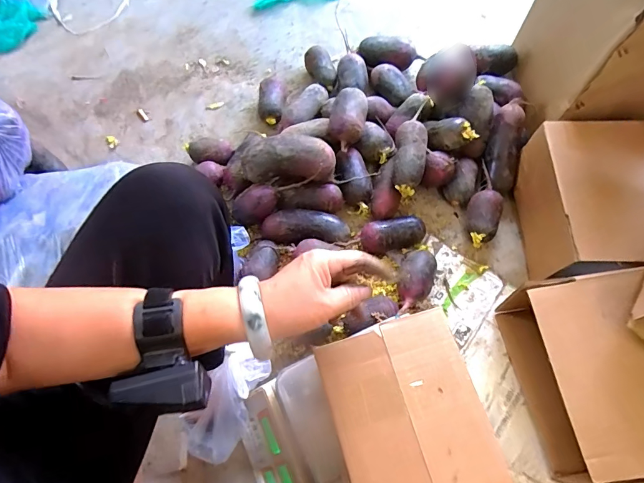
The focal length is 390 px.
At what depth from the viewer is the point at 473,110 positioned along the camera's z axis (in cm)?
74.8

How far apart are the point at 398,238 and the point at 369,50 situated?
0.441 meters

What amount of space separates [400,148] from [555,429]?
521 millimetres

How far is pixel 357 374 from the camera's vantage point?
1.297 feet

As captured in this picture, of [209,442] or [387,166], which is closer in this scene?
[209,442]

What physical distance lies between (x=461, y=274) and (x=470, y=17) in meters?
0.684

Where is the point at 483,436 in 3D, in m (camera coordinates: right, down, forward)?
(0.155, 0.187, 0.371)

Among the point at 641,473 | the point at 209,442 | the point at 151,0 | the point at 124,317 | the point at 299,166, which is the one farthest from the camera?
the point at 151,0

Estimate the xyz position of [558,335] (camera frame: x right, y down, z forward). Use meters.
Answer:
(0.334, 0.133, 0.548)

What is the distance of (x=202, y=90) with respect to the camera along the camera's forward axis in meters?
0.968

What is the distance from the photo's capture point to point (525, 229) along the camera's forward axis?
72.8 cm

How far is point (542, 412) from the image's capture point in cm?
61.8

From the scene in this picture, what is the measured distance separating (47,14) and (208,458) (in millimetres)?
1263

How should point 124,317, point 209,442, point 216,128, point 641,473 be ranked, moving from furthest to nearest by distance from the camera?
point 216,128 > point 209,442 > point 641,473 > point 124,317

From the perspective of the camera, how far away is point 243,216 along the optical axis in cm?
72.6

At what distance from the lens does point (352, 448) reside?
373 mm

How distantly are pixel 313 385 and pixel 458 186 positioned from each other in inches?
17.34

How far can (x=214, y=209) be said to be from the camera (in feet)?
1.279

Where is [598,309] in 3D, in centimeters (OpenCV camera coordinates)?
(39.1, 9.6, 54.8)

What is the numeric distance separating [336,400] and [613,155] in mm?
595

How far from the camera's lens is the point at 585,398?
0.519 metres

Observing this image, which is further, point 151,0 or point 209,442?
point 151,0
